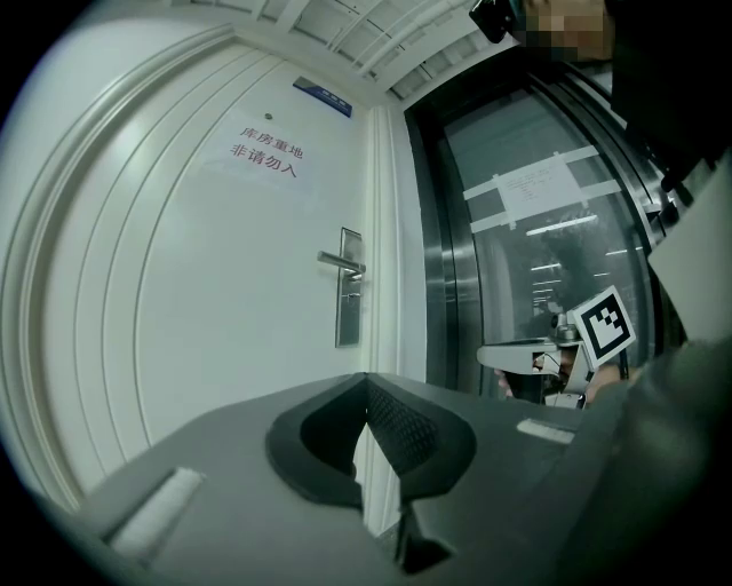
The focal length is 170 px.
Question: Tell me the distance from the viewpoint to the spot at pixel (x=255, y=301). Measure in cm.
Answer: 31.9 centimeters.

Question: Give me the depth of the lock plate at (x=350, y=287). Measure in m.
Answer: 0.463 meters.

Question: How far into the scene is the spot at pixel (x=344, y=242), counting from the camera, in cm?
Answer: 47.4 centimeters.

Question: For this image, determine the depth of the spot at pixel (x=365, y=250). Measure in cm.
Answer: 51.9 centimeters.

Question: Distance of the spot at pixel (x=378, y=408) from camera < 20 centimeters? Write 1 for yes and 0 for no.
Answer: 1

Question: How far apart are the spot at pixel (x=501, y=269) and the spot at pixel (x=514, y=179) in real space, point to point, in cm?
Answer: 41.9 centimeters.

